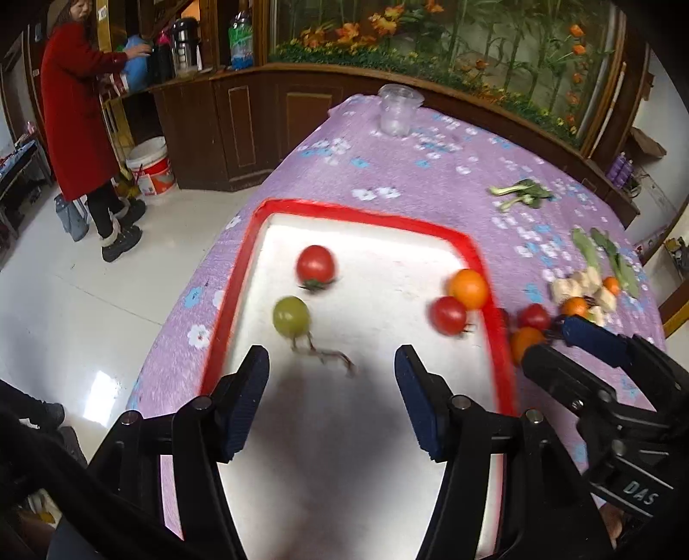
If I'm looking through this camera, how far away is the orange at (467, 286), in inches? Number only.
8

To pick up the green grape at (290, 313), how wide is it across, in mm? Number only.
24

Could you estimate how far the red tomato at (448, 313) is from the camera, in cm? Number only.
18

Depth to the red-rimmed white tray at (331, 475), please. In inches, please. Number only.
5

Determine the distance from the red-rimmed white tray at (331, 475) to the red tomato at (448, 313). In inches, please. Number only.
5

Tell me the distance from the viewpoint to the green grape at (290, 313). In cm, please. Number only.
17

